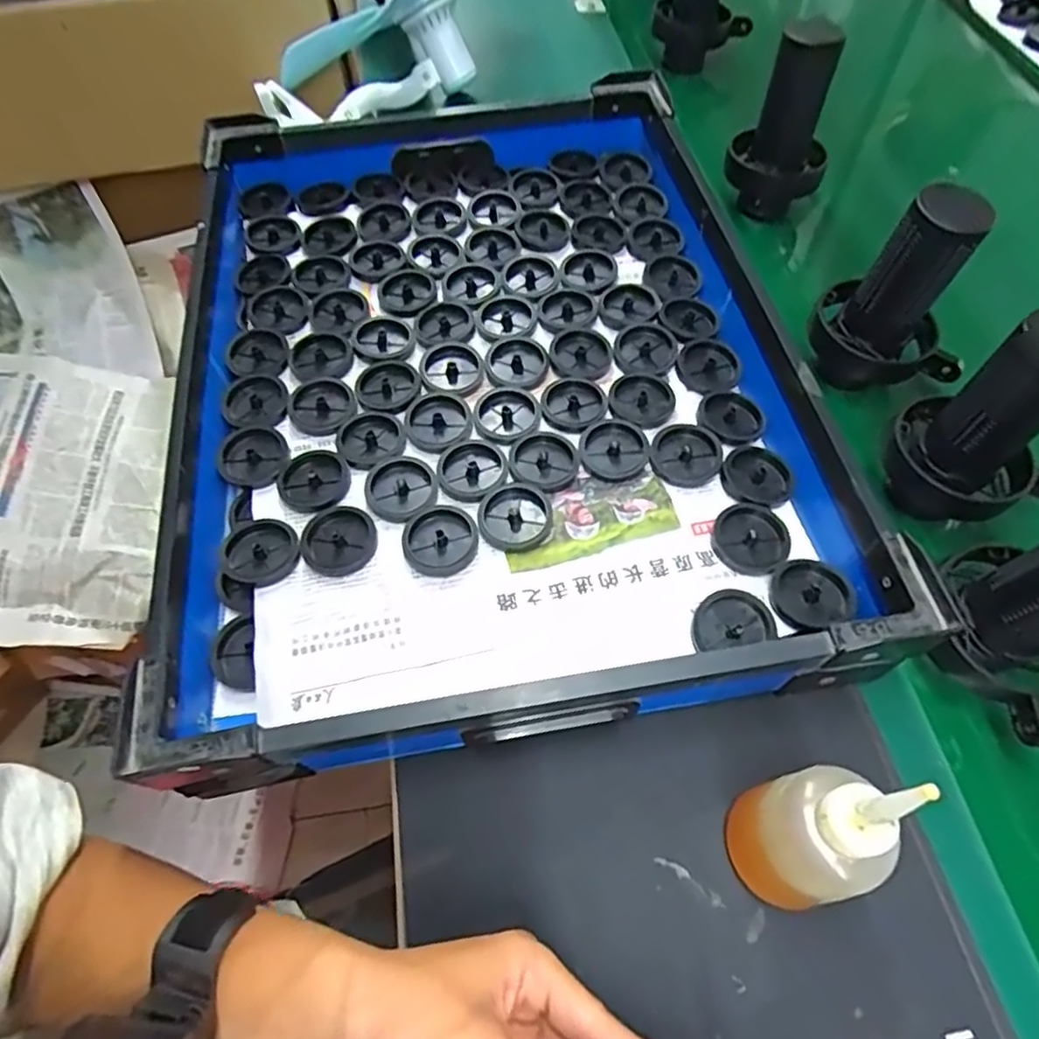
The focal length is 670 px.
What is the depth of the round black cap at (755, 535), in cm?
46.8
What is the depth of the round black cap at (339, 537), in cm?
47.8
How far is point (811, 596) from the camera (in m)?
0.435
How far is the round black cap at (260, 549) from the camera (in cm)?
47.4
